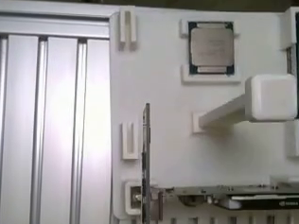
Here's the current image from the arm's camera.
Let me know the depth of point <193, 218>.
approximately 0.369 m
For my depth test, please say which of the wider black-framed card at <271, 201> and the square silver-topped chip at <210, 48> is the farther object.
the square silver-topped chip
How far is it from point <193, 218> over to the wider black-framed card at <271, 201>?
approximately 0.094 m
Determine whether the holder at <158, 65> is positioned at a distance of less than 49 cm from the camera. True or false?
true
